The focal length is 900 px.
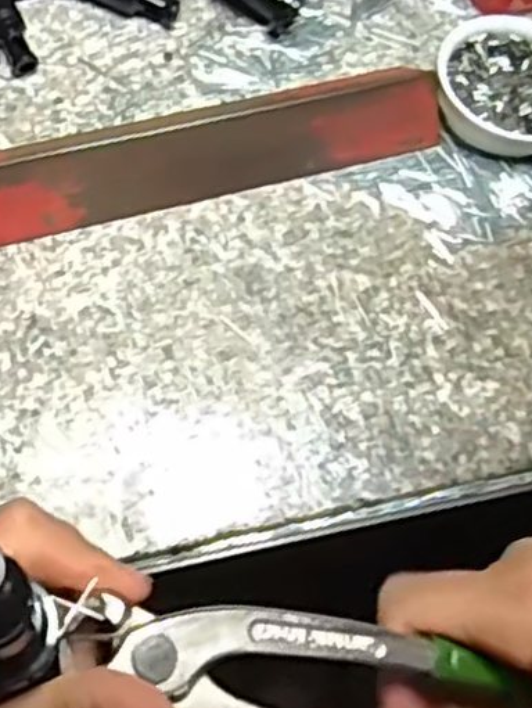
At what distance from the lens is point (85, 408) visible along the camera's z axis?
36.1 cm

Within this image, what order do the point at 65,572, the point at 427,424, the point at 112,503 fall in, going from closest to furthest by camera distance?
1. the point at 65,572
2. the point at 112,503
3. the point at 427,424

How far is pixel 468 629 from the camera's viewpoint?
266 millimetres

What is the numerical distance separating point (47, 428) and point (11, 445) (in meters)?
0.01

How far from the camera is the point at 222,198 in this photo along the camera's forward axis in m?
0.41

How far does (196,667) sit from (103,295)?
17.8 cm

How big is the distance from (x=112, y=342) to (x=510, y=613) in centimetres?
18.3

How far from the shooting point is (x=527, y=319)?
0.41m

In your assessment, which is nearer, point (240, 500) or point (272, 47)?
point (240, 500)

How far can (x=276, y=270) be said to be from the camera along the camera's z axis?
0.40m

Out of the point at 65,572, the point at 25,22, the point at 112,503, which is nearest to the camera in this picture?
the point at 65,572

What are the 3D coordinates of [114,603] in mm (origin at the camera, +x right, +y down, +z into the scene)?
(-40, 64, 244)

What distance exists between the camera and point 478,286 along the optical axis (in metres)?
0.41

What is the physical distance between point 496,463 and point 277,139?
166mm

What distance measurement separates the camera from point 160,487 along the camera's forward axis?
354mm

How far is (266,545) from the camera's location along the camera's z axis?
35.9 centimetres

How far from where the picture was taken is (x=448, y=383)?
1.290 feet

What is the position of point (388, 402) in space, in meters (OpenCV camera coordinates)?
(0.049, 0.018, 0.385)

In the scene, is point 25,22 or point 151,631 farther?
point 25,22

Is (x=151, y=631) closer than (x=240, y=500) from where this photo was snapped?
Yes

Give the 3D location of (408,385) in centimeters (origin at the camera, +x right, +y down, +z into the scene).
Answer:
(5.7, 1.2, 39.0)

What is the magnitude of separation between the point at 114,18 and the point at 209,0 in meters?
0.05

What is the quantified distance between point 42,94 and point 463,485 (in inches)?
10.09
